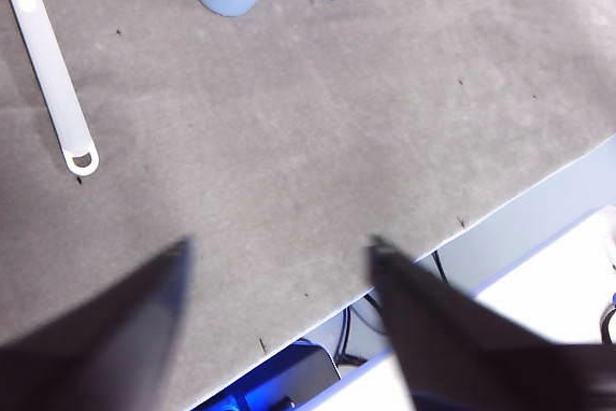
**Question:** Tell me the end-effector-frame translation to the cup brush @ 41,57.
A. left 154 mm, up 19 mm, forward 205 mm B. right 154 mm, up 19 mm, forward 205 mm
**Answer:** A

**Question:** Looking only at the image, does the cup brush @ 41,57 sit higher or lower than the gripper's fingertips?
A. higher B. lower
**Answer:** A

